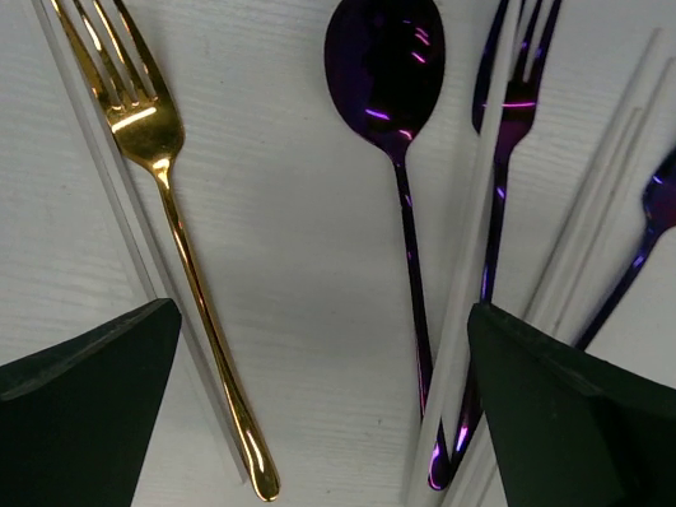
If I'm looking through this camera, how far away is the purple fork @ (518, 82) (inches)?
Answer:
About 6.8 inches
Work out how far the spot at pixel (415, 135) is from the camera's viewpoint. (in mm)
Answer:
About 168 millimeters
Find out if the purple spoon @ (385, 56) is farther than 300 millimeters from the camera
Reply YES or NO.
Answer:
NO
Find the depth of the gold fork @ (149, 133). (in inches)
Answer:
About 6.7 inches
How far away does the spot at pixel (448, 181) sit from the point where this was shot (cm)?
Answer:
About 18.3 centimeters
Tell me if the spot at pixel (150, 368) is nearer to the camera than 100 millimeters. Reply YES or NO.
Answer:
NO
